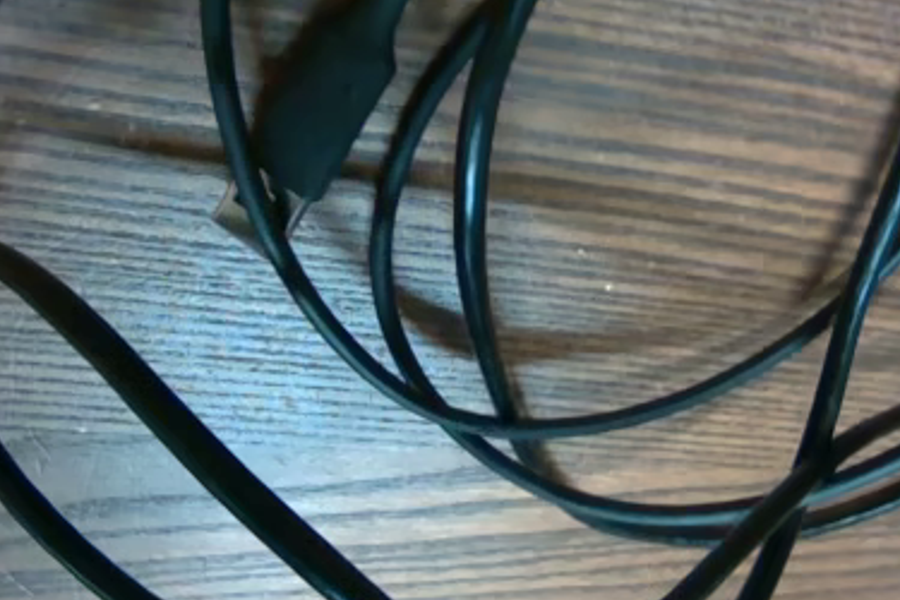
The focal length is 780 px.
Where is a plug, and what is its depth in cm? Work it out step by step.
Position in the image: (325, 90)
Opposite edges: (283, 62), (371, 112)
Span in the image = √((371 − 283)² + (112 − 62)²) = 101 px
Actual span ≈ 1.6 cm
Distance from the camera = focal length × actual span ÷ span in the image = 780 × 1.6 ÷ 101 = 12.4 cm
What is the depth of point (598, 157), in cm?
13.8
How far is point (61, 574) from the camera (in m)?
0.188
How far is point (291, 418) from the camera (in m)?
0.166
